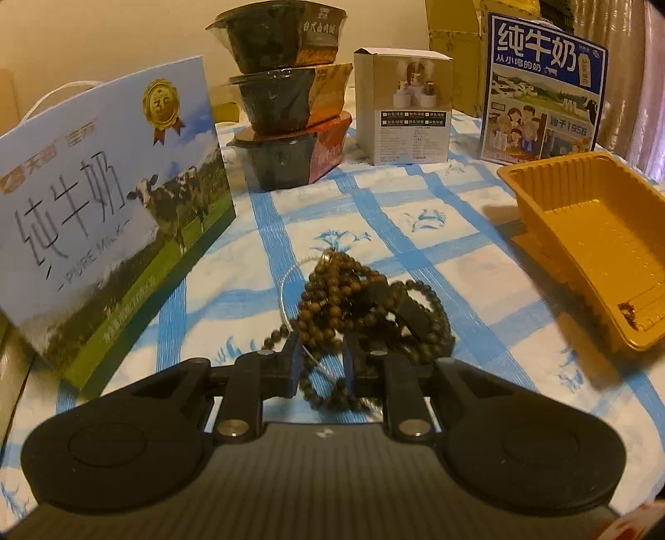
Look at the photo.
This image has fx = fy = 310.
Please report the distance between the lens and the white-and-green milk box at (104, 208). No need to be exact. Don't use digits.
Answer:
nineteen centimetres
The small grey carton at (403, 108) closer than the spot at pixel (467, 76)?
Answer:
yes
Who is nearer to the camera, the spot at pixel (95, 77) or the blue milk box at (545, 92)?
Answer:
the blue milk box at (545, 92)
